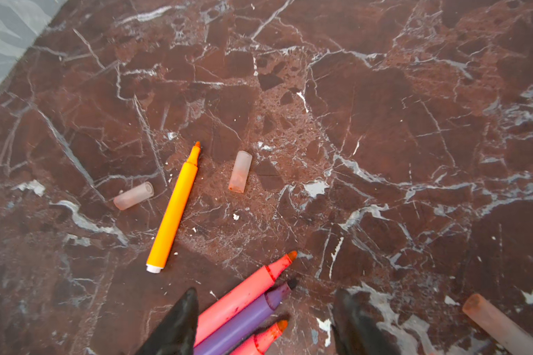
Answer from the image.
Question: The gripper stays where it is. In which sideways direction in the picture should the loose orange pen at pixel (176, 216) be moved to line up with it?
Answer: right

Question: Keeping the gripper fixed, does the purple pen at pixel (245, 318) need to slide rightward to come in line with it? Yes or no?
Answer: yes

Question: I need the image direction: is the purple pen at pixel (245, 318) up or down from the loose orange pen at pixel (176, 216) in this shot?
Answer: down

